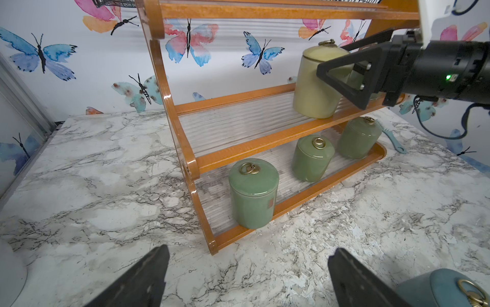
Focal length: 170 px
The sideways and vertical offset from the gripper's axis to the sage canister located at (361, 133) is 25.5 centimetres right and 4.3 centimetres down.
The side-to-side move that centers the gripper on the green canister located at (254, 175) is 1.1 centimetres right.
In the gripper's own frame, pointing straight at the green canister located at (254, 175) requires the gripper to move down.
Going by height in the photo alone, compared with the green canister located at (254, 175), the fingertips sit lower.
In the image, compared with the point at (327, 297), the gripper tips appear higher.
